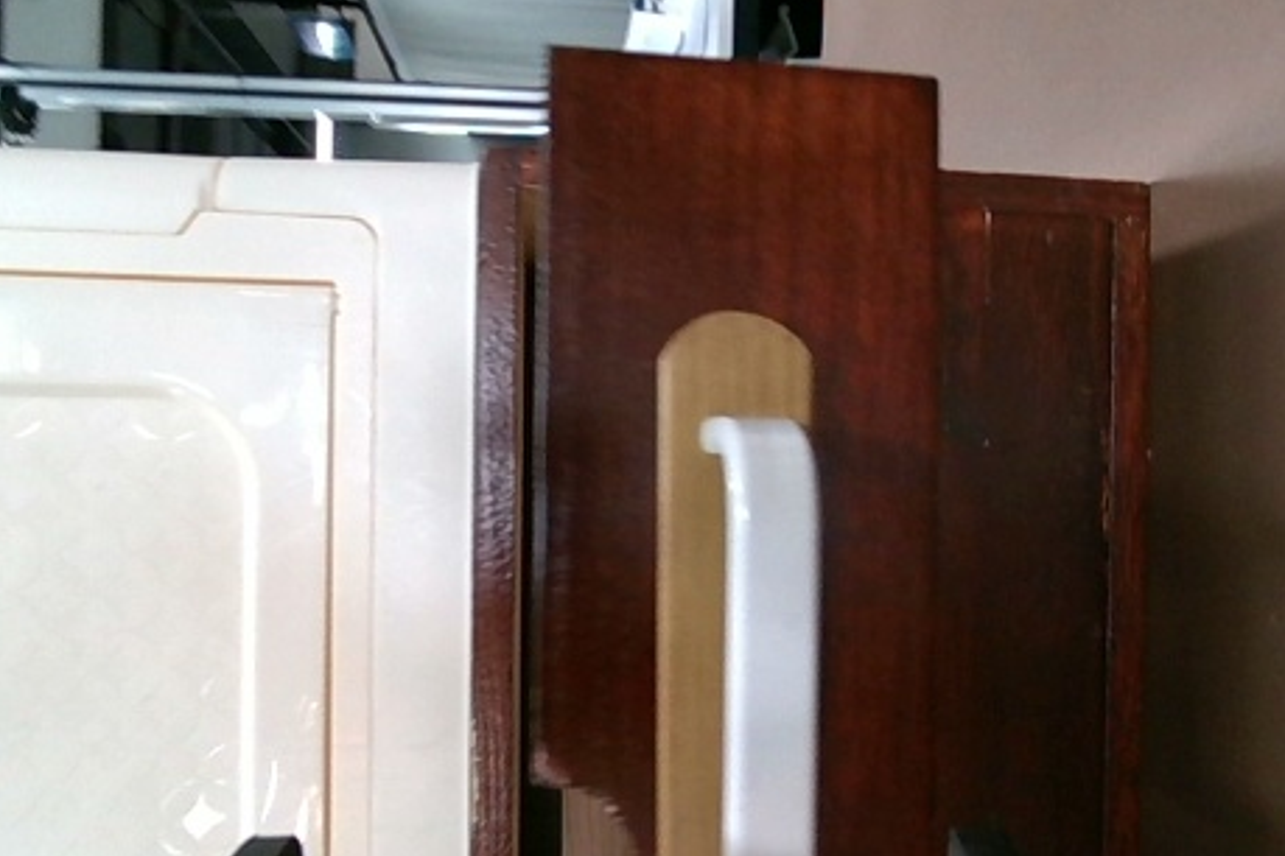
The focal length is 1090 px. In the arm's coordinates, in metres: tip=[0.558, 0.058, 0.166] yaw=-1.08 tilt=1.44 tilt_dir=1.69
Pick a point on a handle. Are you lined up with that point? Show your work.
Handle: pixel (762, 711)
Spot straight below the gripper: (756, 789)
Error right in the image ≈ -0.001 m
Error up in the image ≈ 0.011 m
Image right, in the arm's axes = (cos(yaw), sin(yaw)) = (cos(-1.08), sin(-1.08)) = (0.471, -0.882)
Image up, in the arm's axes = (-sin(yaw), cos(yaw)) = (0.882, 0.471)
Move = error right × image right + error up × image up = -0.001 × (0.471, -0.882) + 0.011 × (0.882, 0.471) = (0.009, 0.006) m
Goal = tip + move = (0.558, 0.058) + (0.009, 0.006) = (0.567, 0.064) m
Distance to move = √(0.009² + 0.006²) = 0.011 m
Lined up (within 0.02 m)? 0.011 < 0.02, so yes
